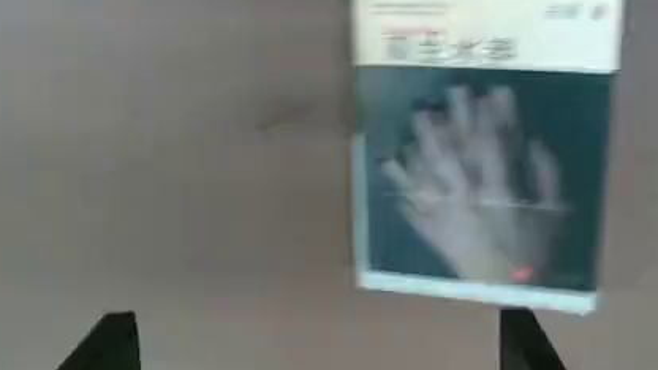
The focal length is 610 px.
To grasp the book at pixel [486, 141], the jaws have to slide right.
Seen from the camera, the book at pixel [486, 141] lies at a depth of 0.417 m.
